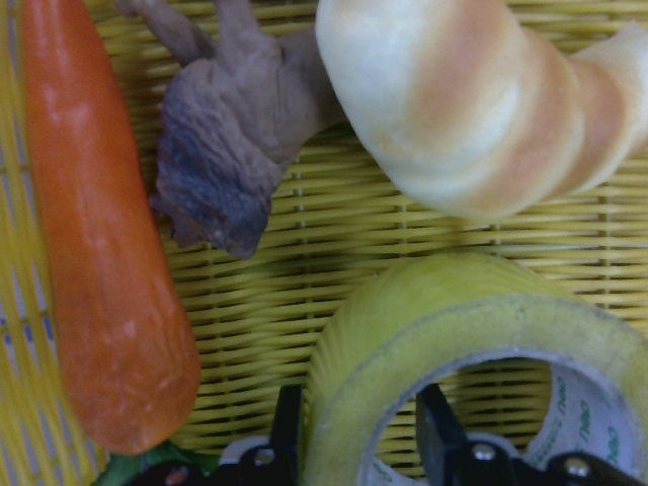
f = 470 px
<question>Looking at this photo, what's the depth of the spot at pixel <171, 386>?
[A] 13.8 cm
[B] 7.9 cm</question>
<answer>A</answer>
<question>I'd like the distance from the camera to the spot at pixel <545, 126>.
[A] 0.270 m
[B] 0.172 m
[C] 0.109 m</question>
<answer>C</answer>
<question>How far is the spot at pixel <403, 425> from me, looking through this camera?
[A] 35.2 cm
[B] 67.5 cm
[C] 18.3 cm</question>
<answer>C</answer>
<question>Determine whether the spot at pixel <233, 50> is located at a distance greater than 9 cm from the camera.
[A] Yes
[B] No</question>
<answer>A</answer>
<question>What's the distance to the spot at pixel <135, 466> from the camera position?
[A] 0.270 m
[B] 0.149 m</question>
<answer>B</answer>
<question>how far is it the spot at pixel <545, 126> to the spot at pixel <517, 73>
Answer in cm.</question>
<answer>1.4 cm.</answer>
